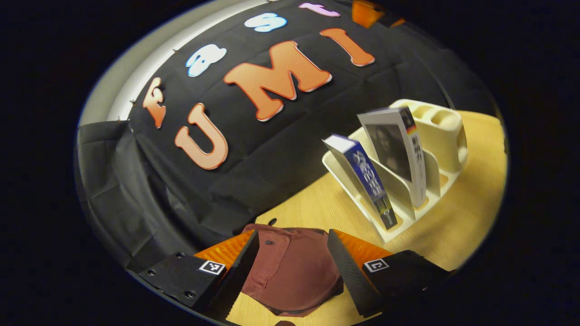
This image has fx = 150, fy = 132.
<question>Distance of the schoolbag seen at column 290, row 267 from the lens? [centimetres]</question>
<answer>27.9</answer>
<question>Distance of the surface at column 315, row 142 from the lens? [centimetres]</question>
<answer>61.3</answer>
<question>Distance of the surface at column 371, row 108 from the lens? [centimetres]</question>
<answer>50.8</answer>
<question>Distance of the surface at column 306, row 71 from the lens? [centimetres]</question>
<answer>46.4</answer>
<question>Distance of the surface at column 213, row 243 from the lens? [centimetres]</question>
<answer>62.2</answer>
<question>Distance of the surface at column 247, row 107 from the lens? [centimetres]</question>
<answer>53.9</answer>
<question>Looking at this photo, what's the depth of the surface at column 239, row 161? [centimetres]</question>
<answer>64.5</answer>
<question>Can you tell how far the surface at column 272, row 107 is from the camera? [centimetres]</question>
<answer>53.6</answer>
